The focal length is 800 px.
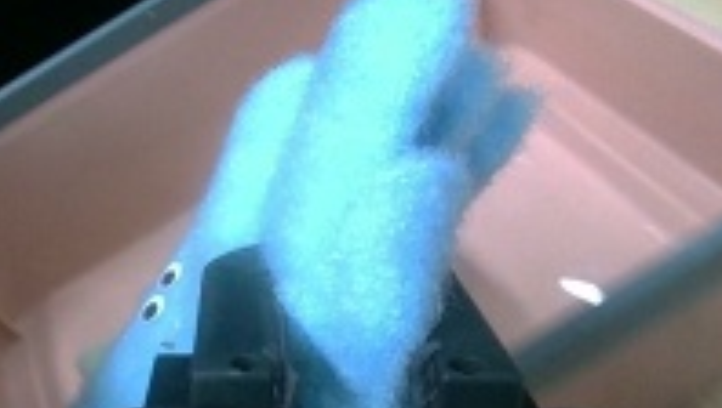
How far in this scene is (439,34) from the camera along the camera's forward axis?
0.093 m

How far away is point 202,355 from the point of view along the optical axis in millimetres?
76

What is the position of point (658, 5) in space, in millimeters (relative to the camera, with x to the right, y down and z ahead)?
(88, -59, 262)

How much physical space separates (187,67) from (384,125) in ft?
0.711

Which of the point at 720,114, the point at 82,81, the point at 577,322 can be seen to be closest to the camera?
the point at 577,322

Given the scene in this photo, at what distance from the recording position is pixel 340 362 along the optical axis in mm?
84

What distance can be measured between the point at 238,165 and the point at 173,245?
222mm

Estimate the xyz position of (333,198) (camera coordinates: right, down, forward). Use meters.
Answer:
(-0.003, 0.000, 0.091)

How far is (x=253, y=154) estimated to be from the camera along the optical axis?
0.104 meters

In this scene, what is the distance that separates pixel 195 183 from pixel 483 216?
11.5 centimetres

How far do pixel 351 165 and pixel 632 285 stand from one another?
0.086m

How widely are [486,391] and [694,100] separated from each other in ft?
0.695

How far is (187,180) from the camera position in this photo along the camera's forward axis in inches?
12.52

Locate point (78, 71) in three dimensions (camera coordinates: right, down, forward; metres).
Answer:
(-0.100, -0.047, 0.274)

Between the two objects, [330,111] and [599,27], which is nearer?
[330,111]

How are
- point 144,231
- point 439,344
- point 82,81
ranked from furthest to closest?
point 144,231 → point 82,81 → point 439,344

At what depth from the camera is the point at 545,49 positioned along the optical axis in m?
0.322

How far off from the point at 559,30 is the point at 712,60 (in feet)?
0.230

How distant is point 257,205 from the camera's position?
0.099 m

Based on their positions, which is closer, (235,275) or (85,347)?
(235,275)

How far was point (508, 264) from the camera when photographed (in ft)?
0.895

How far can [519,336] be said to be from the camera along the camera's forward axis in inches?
10.00

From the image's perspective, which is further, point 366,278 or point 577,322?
point 577,322
